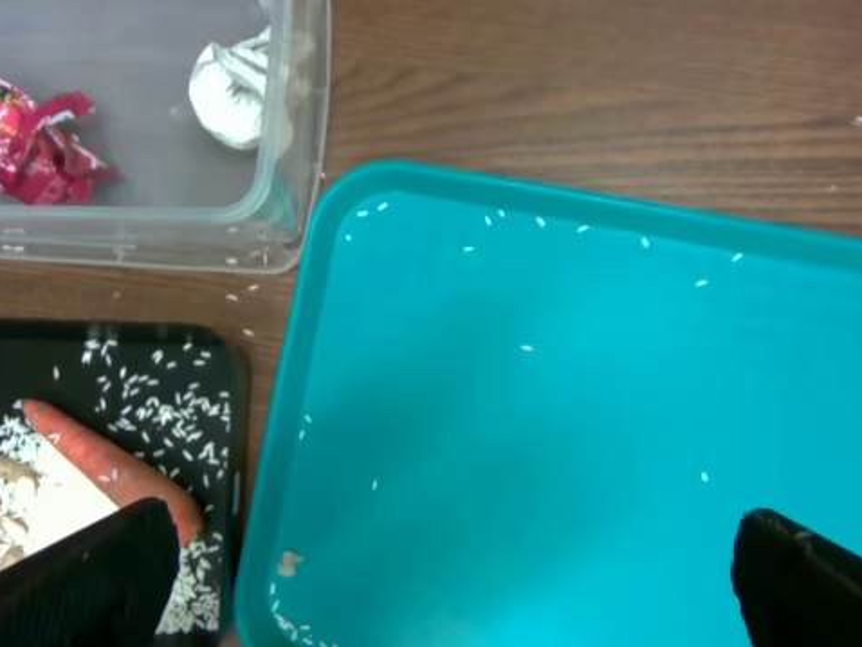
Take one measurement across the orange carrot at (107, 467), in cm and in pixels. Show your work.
Actual size ≈ 12.5 cm
Endpoints: (24, 412), (201, 530)
Apparent size = √((201 - 24)² + (530 - 412)²) = 213 px
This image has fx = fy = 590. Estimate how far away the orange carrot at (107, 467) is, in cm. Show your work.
Distance = focal length × actual size / apparent size = 590 × 12.5 / 213 = 34.6 cm
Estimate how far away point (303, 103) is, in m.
0.328
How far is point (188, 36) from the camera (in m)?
0.368
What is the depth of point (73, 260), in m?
0.352
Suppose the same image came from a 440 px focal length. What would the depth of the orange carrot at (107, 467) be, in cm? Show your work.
Distance = focal length × actual size / apparent size = 440 × 12.5 / 213 = 25.8 cm
